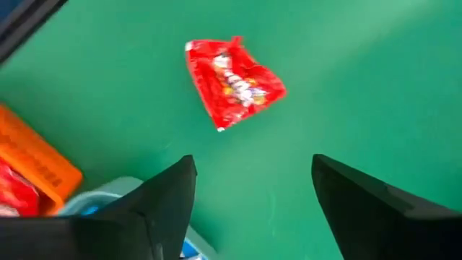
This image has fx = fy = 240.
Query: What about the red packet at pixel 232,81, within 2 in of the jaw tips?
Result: No
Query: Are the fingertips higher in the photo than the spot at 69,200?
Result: Yes
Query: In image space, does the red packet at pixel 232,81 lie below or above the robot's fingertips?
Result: Above
